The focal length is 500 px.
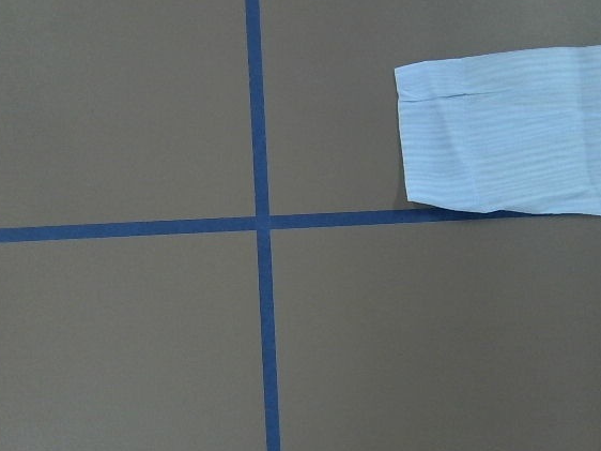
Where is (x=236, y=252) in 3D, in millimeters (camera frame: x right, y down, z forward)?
(-46, 19, 355)

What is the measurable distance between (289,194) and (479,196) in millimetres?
136

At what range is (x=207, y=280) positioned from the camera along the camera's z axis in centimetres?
35.4

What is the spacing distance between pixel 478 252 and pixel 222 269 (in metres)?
0.19

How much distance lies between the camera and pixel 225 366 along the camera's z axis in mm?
355

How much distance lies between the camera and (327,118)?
35.9 cm

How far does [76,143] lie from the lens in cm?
34.8

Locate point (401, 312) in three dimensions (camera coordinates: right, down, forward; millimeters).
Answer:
(73, 63, 362)

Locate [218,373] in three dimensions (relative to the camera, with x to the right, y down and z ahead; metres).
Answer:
(-0.059, 0.106, 0.355)

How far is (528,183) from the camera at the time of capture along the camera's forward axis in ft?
1.20

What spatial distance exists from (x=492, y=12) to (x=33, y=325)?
0.40 metres

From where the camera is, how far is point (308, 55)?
358 mm

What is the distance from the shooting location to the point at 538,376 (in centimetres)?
36.7

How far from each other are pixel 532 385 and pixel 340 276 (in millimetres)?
163

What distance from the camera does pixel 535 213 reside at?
1.206 ft

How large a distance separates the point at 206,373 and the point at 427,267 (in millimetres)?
176

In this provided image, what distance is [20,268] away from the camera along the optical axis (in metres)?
0.35

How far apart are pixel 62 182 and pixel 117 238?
5.4 cm
